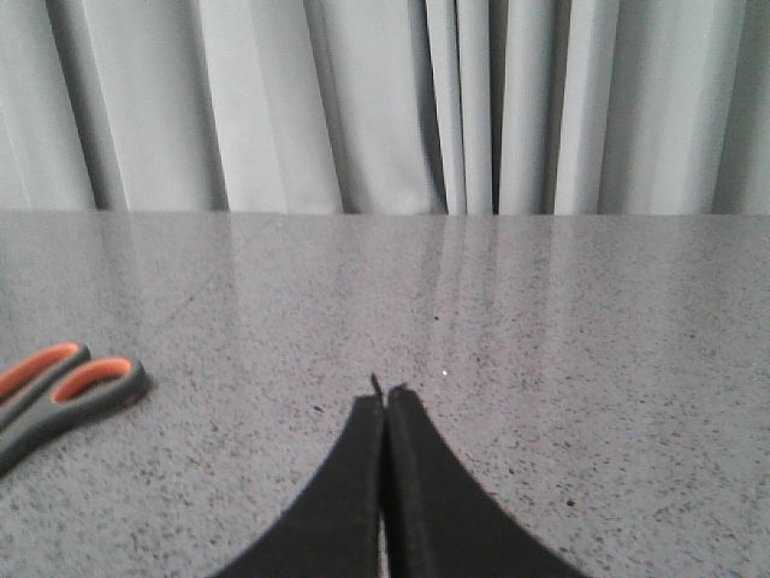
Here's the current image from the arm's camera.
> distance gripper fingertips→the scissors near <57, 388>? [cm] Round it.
Approx. 25 cm.
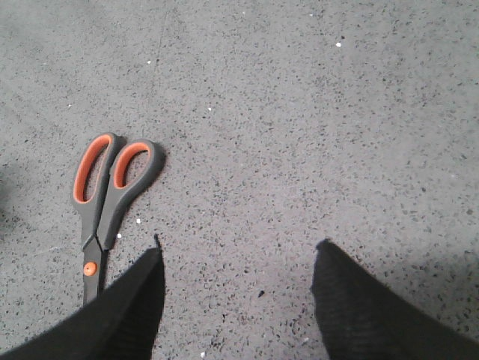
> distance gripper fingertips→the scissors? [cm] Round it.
Approx. 20 cm.
